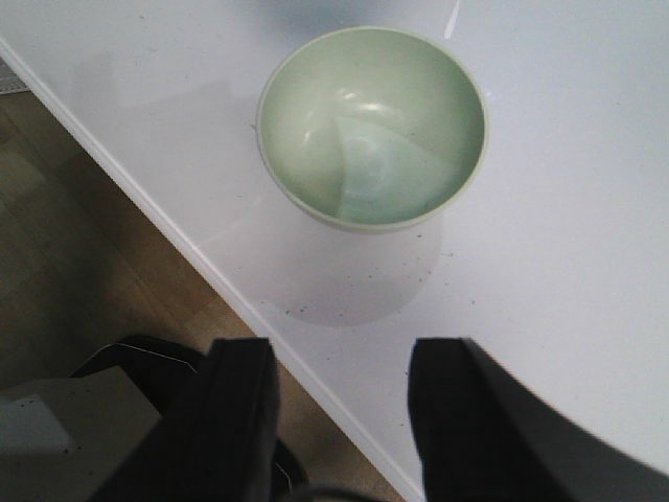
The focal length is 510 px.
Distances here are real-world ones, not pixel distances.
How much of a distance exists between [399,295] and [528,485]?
0.845 ft

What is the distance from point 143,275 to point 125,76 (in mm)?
903

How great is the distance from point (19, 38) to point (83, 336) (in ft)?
3.001

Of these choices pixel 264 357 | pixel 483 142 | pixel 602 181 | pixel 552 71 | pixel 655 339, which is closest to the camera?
pixel 264 357

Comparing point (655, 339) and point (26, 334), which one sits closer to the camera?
point (655, 339)

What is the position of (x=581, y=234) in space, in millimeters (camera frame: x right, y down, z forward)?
(165, -3, 341)

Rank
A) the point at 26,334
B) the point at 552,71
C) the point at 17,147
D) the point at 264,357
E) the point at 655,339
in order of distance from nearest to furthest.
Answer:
the point at 264,357 < the point at 655,339 < the point at 552,71 < the point at 26,334 < the point at 17,147

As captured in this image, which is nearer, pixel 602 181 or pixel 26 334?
pixel 602 181

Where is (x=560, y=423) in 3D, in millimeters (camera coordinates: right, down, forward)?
(35, 28, 78)

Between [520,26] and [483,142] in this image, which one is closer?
[483,142]

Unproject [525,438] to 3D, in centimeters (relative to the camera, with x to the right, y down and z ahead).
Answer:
(2.8, 2.8, 7.4)

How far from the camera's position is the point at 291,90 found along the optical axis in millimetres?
313

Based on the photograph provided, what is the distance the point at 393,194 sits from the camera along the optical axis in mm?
334

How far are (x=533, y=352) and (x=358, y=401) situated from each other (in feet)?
0.365

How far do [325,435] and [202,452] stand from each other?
1.029 metres

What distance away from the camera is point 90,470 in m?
0.645

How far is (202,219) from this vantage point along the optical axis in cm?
34.5

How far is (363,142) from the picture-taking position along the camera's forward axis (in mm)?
342

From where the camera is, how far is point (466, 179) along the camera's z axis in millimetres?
286

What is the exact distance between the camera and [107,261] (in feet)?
4.008

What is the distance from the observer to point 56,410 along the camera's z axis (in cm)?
68.8

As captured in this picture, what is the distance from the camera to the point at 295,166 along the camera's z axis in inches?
12.69

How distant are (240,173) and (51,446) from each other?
1.644 feet
